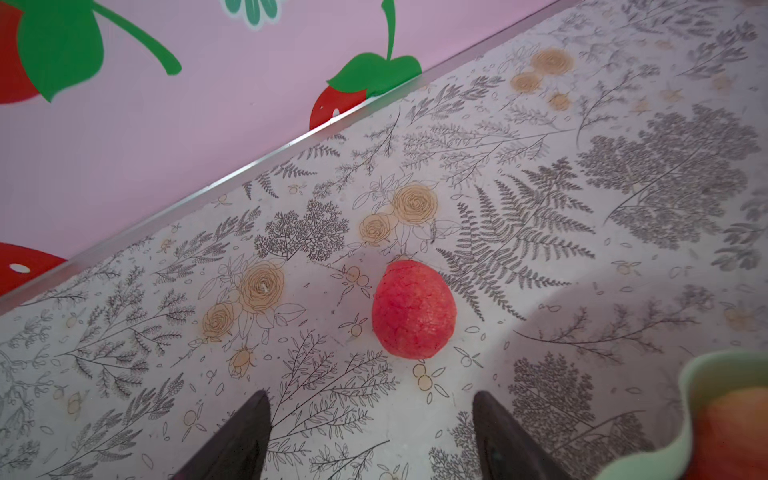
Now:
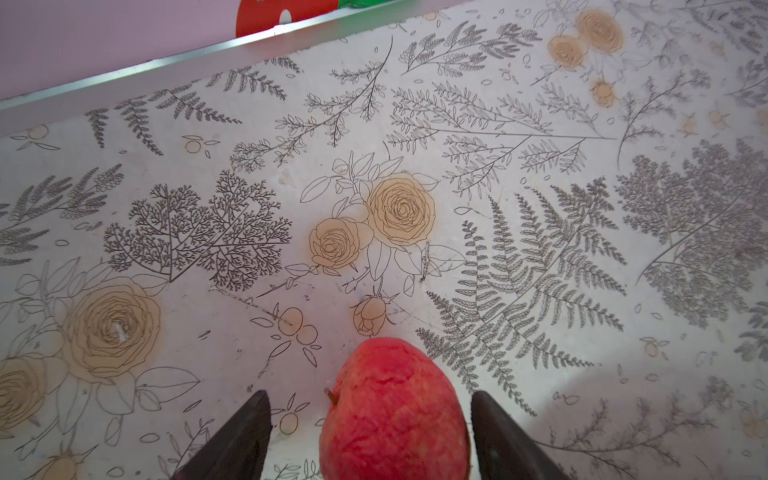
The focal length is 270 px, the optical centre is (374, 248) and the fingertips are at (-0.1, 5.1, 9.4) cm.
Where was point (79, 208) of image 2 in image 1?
[242, 230]
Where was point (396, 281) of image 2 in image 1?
[415, 245]
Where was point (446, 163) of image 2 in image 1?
[442, 171]
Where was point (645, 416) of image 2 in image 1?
[623, 317]
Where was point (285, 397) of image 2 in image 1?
[352, 315]
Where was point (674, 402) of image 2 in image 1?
[650, 305]
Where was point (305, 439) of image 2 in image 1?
[366, 339]
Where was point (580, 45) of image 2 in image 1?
[536, 75]
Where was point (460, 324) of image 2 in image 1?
[461, 266]
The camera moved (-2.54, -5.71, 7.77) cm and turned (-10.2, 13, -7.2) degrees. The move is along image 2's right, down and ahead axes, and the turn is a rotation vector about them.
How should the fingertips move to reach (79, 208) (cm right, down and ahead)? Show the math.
Same point in image 1: (242, 230)
Lens distortion: small
Without the rotation = (242, 230) rotated by (10.2, -13, 7.2) degrees = (155, 149)
Shift in x = 155 − 79 = 76 px
Pixels from centre = 155 − 374 = -219 px
Depth = (focal length × move right − pixels from centre × move ahead) / shift = (270 × (-2.54) − (-219) × 7.77) / 76 = (-685.8 − (-1701.63)) / 76 = 1015.83 / 76 = 13.4 cm
Right of the camera = (x − centre x) × depth / focal length = (79 − 374) × 13.4 / 270 = -14.6 cm
Down from the camera = (y − centre y) × depth / focal length = (208 − 248) × 13.4 / 270 = -2.0 cm
From the fingertips = (right, down, depth) − fingertips = (-14.6, -2.0, 13.4) − (-0.1, 5.1, 9.4) = (-14.5, -7.1, 4.0) cm
Would the fingertips close on that exact spot? no
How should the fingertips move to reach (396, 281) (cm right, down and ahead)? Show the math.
Same point in image 1: (415, 245)
Lens distortion: small
Without the rotation = (415, 245) rotated by (10.2, -13, 7.2) degrees = (357, 198)
Shift in y = 198 − 281 = -83 px
Pixels from centre = 198 − 248 = -50 px
Depth = (focal length × move down − pixels from centre × move ahead) / shift = (270 × (-5.71) − (-50) × 7.77) / (-83) = (-1541.7 − (-388.5)) / (-83) = -1153.2 / (-83) = 13.9 cm
Right of the camera = (x − centre x) × depth / focal length = (396 − 374) × 13.9 / 270 = 1.1 cm
Down from the camera = (y − centre y) × depth / focal length = (281 − 248) × 13.9 / 270 = 1.7 cm
From the fingertips = (right, down, depth) − fingertips = (1.1, 1.7, 13.9) − (-0.1, 5.1, 9.4) = (1.2, -3.4, 4.5) cm
Would the fingertips close on that exact spot? no
